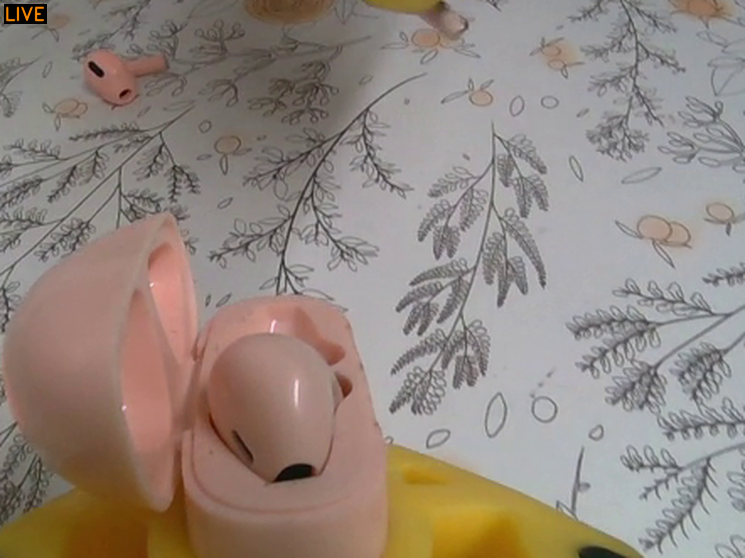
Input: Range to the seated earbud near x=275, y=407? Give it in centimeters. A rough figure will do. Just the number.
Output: 6
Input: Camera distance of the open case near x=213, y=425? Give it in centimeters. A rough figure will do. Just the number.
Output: 7
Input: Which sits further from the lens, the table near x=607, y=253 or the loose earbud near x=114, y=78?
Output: loose earbud
